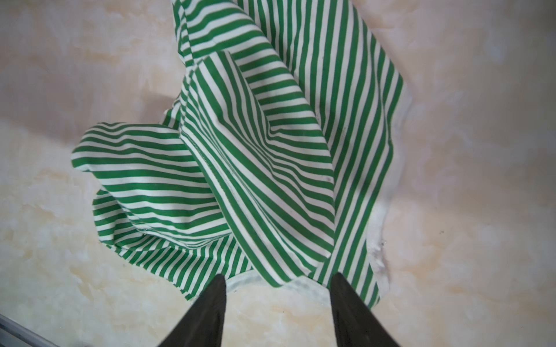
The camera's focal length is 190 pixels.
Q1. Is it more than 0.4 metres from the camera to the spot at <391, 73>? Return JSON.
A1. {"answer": false}

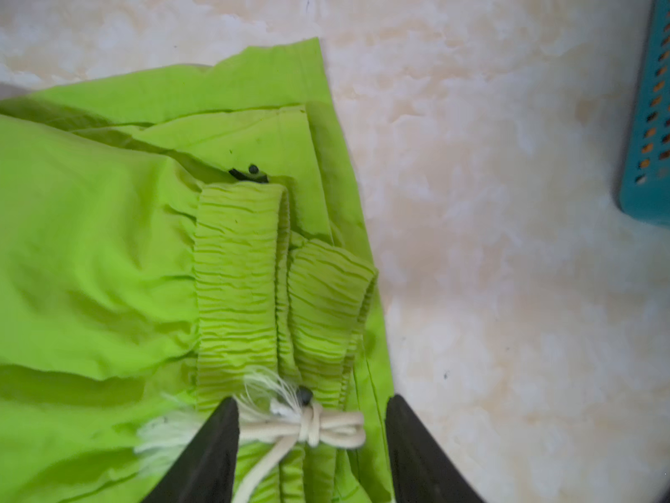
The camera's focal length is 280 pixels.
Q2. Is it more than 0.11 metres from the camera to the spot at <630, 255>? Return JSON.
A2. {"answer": true}

